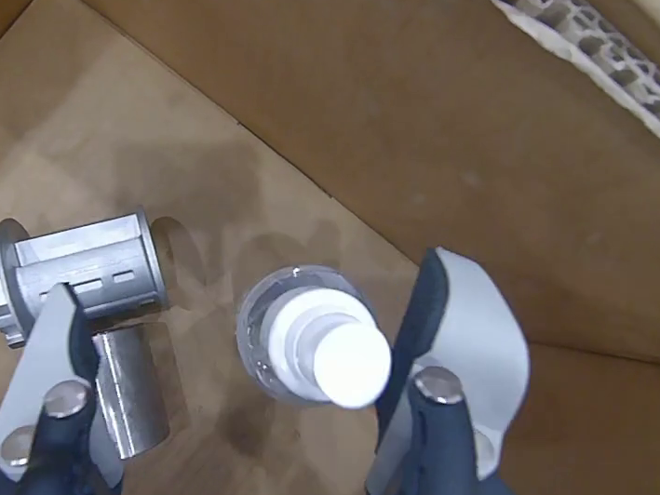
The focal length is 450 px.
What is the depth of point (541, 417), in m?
0.175
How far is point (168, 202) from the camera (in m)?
0.217
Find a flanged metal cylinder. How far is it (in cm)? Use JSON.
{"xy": [81, 271], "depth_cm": 17.0}
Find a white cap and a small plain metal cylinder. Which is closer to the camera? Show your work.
White cap: at (331, 349), depth ≈ 8.6 cm
Small plain metal cylinder: at (132, 392), depth ≈ 18.1 cm
Depths: 8.6 < 18.1
Closer: white cap
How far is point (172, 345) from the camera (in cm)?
21.4
